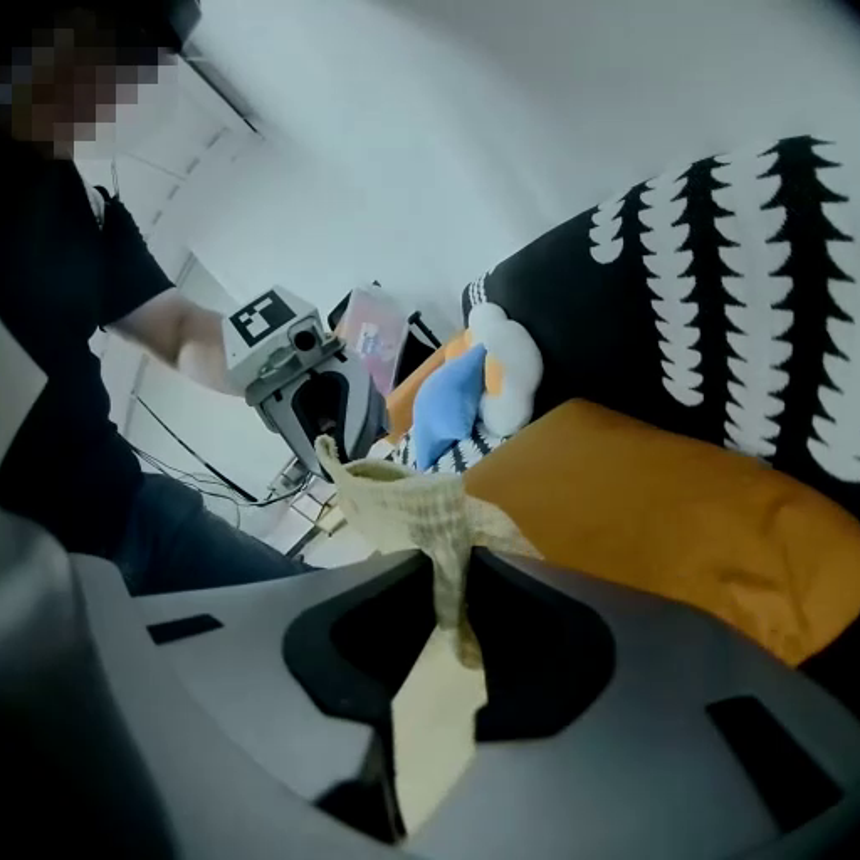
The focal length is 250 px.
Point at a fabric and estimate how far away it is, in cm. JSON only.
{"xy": [449, 398], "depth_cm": 60.4}
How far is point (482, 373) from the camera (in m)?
0.61
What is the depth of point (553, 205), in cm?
25.9
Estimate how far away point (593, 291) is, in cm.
23.1
